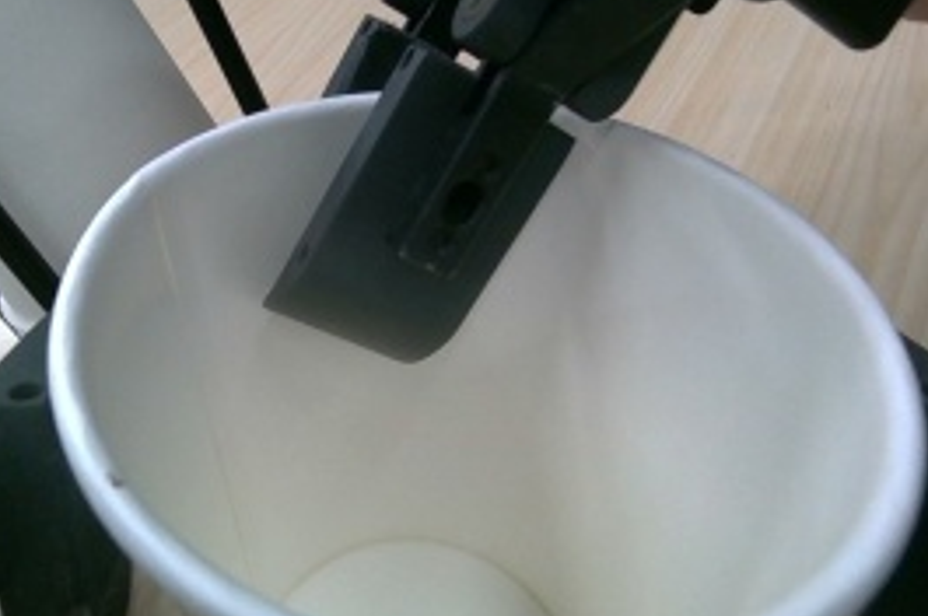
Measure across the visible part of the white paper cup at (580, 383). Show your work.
True span ≈ 6.9 cm
Endpoints: (50, 383), (915, 383)
Apparent span = 915 − 50 = 865 px
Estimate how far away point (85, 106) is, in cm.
15.8
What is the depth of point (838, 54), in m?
0.258
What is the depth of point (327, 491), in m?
0.124
